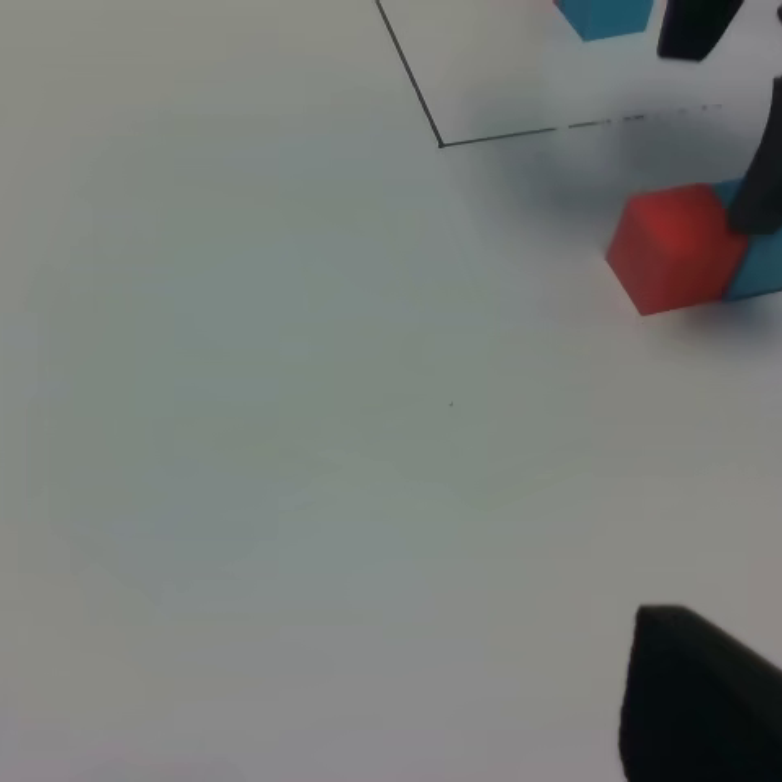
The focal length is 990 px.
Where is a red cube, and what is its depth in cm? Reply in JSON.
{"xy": [675, 253], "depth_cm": 43.0}
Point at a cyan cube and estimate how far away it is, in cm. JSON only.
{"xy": [769, 269], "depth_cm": 43.6}
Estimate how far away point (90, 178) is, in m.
0.537
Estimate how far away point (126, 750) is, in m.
0.331
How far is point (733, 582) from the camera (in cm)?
36.0
